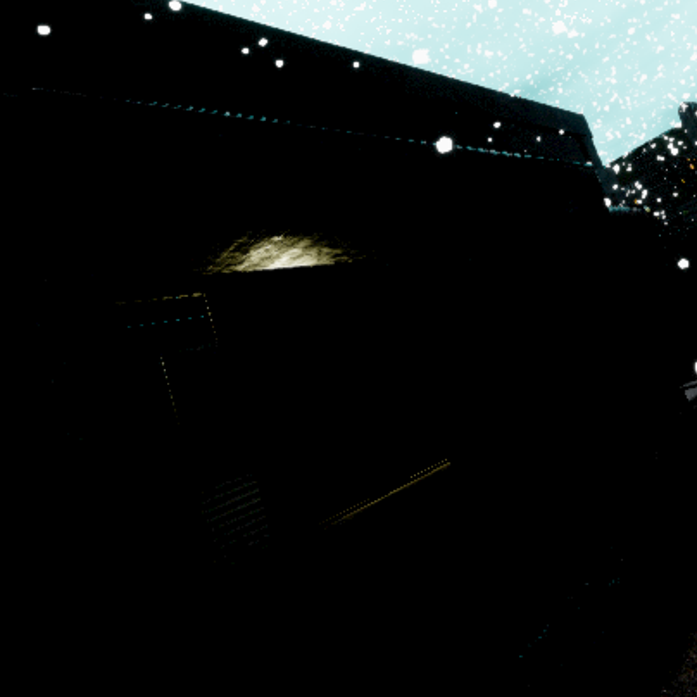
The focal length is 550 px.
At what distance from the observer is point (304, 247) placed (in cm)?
677

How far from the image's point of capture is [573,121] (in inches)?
772

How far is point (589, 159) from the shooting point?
1969 cm

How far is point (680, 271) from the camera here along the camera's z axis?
9.19 meters

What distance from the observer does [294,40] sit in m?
11.6

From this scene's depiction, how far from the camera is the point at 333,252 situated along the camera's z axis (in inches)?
290
